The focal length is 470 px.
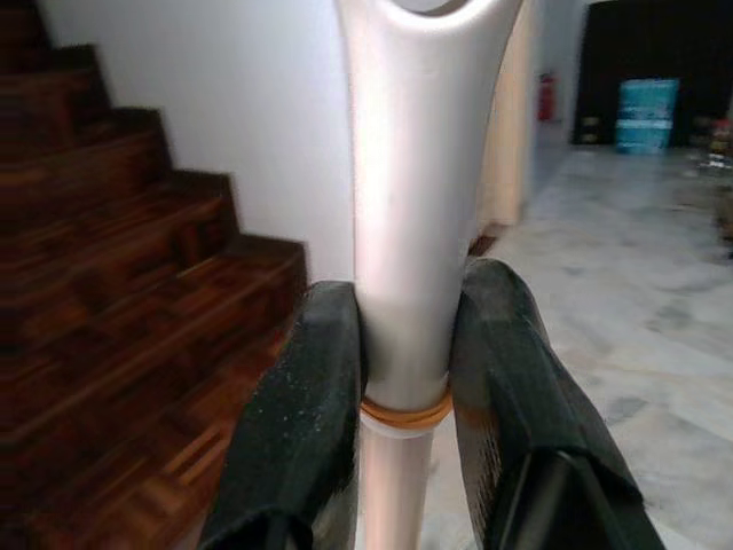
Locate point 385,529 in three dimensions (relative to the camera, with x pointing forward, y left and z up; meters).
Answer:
(0.129, -0.004, -0.071)

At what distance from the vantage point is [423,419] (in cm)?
9.8

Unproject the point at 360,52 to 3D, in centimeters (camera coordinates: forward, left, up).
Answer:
(6.4, 0.1, 3.0)

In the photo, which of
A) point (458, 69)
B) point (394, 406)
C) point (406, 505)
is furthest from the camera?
point (406, 505)

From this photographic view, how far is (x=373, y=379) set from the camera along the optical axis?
0.094 m

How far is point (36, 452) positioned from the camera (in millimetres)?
751

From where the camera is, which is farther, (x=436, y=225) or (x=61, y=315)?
(x=61, y=315)

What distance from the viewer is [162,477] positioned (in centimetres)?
77.9

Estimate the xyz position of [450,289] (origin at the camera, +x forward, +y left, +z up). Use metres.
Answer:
(0.081, -0.014, -0.003)

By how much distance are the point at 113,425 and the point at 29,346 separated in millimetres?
205

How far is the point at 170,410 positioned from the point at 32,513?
0.802 feet

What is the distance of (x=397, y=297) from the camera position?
8.1 centimetres

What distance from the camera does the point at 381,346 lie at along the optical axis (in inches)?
3.46

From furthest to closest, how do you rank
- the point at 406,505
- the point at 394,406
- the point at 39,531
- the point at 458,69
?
the point at 39,531
the point at 406,505
the point at 394,406
the point at 458,69

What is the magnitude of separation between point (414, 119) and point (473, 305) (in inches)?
1.48

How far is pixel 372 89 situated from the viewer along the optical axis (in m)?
0.066

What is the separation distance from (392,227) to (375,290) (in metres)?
0.013

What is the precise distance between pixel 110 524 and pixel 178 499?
10.8cm

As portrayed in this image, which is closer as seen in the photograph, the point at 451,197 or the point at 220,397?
the point at 451,197

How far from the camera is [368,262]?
0.264 ft

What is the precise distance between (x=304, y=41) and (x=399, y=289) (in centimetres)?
83.6

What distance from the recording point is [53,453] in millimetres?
764

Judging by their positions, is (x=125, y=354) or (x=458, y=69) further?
(x=125, y=354)
